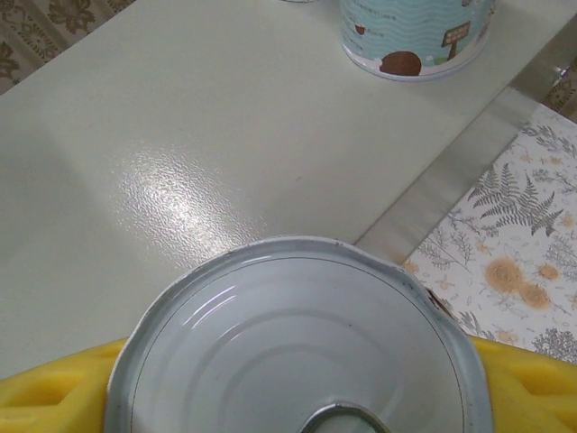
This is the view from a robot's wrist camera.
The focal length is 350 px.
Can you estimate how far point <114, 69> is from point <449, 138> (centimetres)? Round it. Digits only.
19
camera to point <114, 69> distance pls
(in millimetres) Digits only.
202
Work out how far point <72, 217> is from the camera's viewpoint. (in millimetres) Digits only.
165
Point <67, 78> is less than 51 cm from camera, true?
Yep.
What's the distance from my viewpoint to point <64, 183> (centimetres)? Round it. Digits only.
17
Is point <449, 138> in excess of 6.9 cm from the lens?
Yep.
